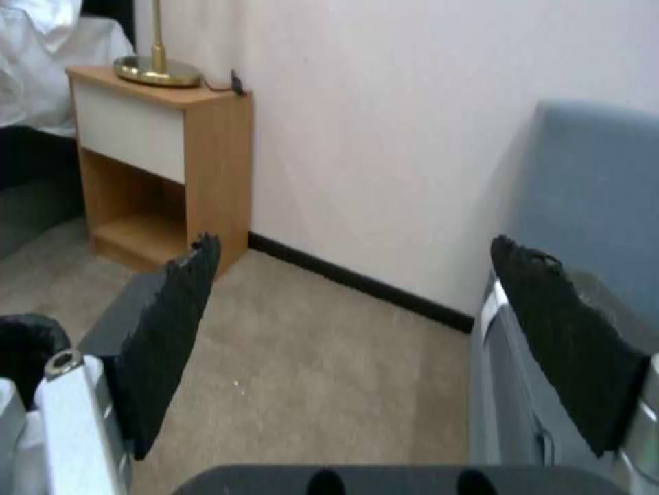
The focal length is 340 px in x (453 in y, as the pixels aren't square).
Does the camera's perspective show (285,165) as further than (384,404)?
Yes

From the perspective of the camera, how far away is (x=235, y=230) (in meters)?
1.148

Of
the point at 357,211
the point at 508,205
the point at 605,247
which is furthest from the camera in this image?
the point at 357,211

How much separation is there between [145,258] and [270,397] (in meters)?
0.535

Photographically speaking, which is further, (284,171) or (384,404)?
(284,171)

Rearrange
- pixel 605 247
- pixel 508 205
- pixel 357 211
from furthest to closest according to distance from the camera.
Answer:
1. pixel 357 211
2. pixel 508 205
3. pixel 605 247

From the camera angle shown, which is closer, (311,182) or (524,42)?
(524,42)

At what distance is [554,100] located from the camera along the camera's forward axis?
0.781 meters

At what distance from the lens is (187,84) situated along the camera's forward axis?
93.3cm

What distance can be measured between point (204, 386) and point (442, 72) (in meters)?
0.852

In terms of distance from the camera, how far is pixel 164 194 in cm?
128.0

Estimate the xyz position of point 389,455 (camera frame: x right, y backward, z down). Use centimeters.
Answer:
(12.8, -73.5, 34.1)

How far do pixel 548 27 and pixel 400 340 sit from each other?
716 millimetres

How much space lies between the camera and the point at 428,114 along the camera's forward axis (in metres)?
0.942

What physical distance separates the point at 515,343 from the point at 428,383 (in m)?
0.409

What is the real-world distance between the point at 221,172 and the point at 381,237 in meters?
0.525

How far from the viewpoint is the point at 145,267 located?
1.030m

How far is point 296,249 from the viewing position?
1221 mm

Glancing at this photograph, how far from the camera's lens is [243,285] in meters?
1.092

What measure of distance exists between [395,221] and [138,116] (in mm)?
760

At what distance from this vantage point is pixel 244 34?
1043mm

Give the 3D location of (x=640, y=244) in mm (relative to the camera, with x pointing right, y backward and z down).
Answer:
(661, -713, -7)

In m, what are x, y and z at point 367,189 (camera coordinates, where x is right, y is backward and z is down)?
(0.115, -1.068, -0.142)
